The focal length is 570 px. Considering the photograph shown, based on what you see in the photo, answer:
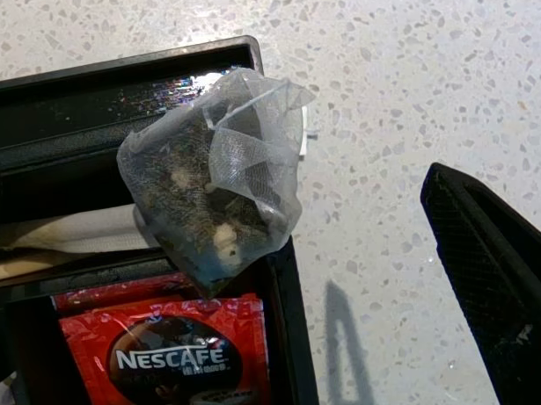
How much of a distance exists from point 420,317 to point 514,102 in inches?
3.65

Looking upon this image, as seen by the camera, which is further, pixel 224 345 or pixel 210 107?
pixel 224 345

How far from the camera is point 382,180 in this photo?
238 millimetres

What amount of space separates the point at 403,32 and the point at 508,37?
4.1 centimetres

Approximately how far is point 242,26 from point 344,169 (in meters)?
0.071

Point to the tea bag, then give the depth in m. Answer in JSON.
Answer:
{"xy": [218, 179], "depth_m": 0.124}

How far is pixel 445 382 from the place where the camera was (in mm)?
239

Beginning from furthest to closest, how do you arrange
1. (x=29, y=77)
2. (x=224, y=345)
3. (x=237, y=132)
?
1. (x=29, y=77)
2. (x=224, y=345)
3. (x=237, y=132)

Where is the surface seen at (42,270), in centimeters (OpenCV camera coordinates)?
(-6.5, 1.9, 15.3)

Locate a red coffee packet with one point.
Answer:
[175,363]

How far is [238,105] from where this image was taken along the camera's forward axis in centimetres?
12.5

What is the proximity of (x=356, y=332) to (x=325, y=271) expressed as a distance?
27 mm

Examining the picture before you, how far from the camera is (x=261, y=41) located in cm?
23.4

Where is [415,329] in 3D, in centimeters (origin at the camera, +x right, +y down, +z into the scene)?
(5.6, 5.0, 23.8)

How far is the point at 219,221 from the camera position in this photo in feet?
0.425

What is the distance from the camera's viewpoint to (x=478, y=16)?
24.4 cm

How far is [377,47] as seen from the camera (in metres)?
0.238

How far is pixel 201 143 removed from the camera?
126 mm

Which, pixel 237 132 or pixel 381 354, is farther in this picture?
pixel 381 354
